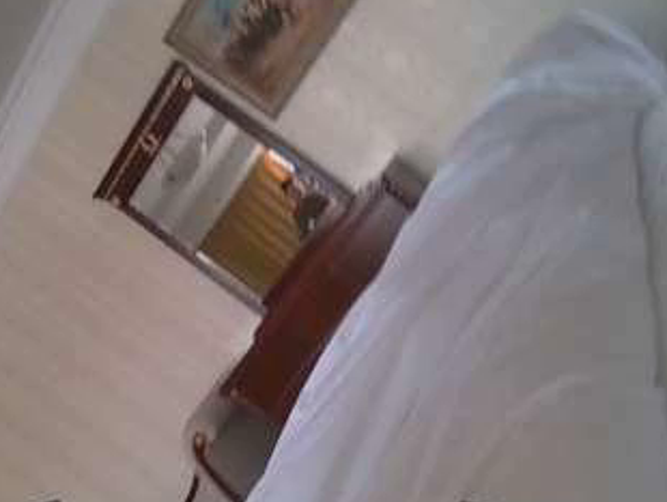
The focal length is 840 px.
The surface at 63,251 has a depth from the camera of 3.99 m.
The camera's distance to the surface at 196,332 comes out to 3.98 m.
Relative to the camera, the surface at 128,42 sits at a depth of 3.70 m.
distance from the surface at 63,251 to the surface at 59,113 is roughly 0.66 m
